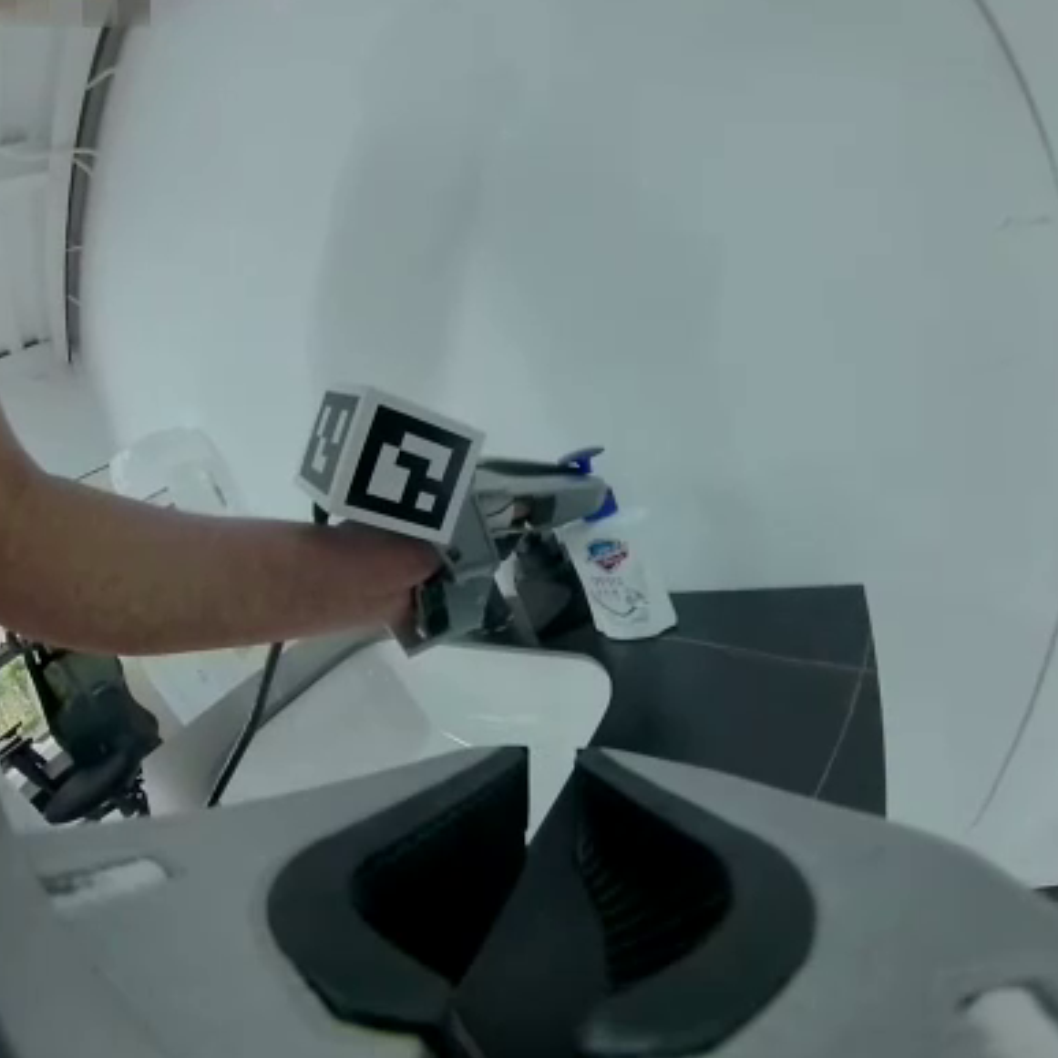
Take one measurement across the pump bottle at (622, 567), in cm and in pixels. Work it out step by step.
Physical size ≈ 5.9 cm
Endpoints: (584, 583), (647, 558)
Size in the image = √((647 − 584)² + (583 − 558)²) = 68 px
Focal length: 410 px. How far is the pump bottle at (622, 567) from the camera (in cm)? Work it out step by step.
Depth = focal length × physical size / size in the image = 410 × 5.9 / 68 = 35.6 cm
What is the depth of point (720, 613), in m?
0.347
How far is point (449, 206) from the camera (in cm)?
34.7
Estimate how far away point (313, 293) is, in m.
0.482
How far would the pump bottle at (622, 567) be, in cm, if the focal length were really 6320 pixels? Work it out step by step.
Depth = focal length × physical size / size in the image = 6320 × 5.9 / 68 = 548.4 cm
